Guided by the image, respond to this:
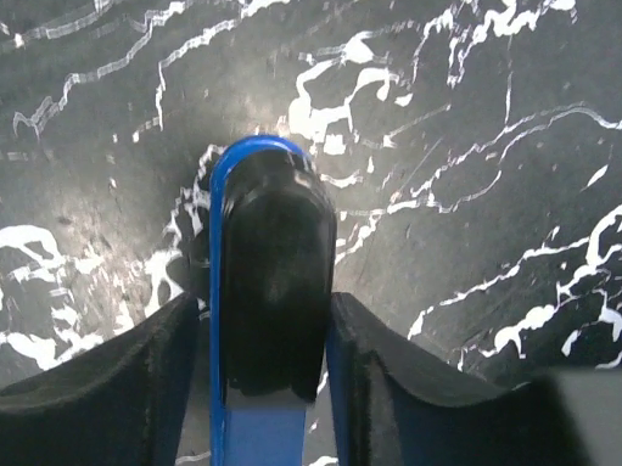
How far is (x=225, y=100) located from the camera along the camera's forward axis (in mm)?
167

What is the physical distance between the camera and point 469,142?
184 mm

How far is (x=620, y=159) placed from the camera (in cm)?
19.6

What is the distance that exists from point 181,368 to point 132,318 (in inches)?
2.31

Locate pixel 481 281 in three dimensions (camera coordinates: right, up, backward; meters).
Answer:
(0.067, -0.019, -0.192)

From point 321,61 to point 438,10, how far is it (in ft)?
0.15

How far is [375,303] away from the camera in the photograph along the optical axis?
7.32 inches

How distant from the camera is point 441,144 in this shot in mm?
182

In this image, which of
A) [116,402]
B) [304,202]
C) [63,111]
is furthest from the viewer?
[63,111]

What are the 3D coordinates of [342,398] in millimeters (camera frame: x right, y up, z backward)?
(8, -40, -115)

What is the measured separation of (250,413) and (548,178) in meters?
0.14

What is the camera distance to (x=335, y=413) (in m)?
0.13

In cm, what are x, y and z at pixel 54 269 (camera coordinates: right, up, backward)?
(-9.1, -1.3, -16.4)

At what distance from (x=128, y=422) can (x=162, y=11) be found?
0.447 ft

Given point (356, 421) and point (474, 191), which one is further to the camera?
point (474, 191)

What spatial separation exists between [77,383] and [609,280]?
0.676ft

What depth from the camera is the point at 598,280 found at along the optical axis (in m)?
0.20

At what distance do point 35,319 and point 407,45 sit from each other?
166mm

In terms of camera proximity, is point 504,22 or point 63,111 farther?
point 504,22

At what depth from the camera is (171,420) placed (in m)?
0.11

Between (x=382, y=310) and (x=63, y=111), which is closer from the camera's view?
(x=63, y=111)

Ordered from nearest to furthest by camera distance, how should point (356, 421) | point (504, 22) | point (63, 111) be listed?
point (356, 421)
point (63, 111)
point (504, 22)

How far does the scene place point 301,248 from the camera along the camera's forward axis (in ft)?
0.42
